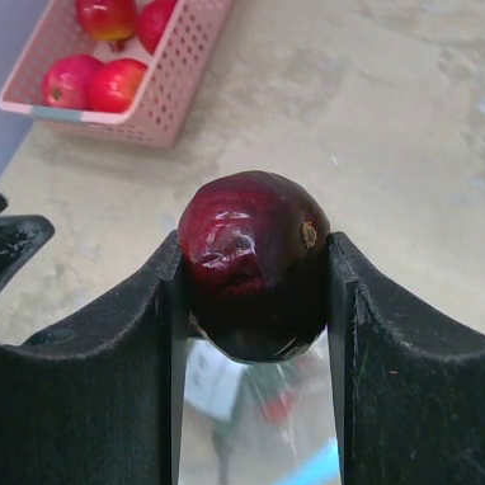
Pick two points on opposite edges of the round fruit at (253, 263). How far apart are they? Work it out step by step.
True size ≈ 4.7 cm
Opposite edges: (253, 172), (253, 361)
Apparent size = 361 - 172 = 189 px
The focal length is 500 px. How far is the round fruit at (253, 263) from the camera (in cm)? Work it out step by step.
Depth = focal length × true size / apparent size = 500 × 4.7 / 189 = 12.4 cm
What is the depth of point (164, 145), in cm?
54.2
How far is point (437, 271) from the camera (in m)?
0.388
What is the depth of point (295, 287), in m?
0.100
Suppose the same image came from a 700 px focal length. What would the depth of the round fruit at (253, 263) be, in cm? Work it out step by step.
Depth = focal length × true size / apparent size = 700 × 4.7 / 189 = 17.4 cm
